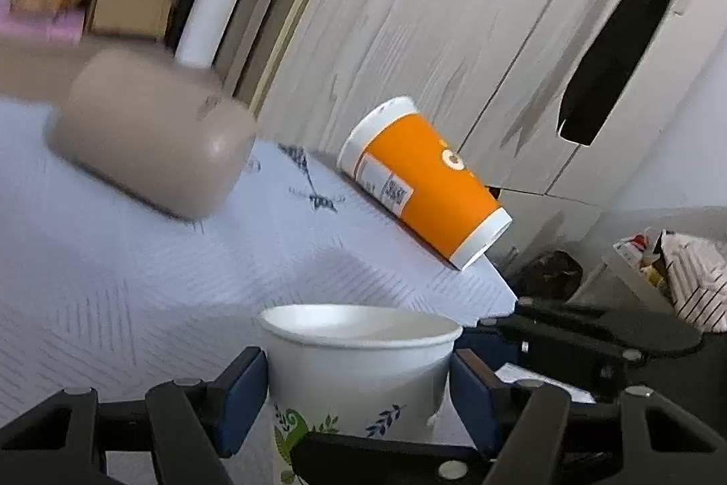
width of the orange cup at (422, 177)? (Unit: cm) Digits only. 7.1
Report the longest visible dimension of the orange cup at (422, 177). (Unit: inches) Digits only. 5.5
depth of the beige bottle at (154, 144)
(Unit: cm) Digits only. 24.7
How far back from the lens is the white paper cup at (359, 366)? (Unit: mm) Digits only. 124
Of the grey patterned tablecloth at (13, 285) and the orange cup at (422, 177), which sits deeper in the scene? orange cup
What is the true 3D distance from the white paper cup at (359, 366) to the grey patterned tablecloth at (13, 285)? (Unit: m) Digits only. 0.176
